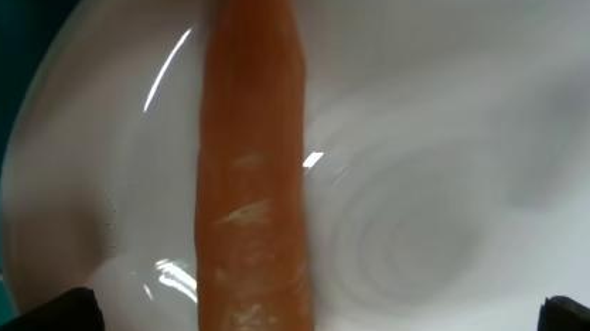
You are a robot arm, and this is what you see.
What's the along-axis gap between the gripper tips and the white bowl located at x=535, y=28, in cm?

approximately 1.8 cm

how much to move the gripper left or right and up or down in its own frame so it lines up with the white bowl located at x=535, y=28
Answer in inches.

right by 1.7 in, then up by 2.2 in

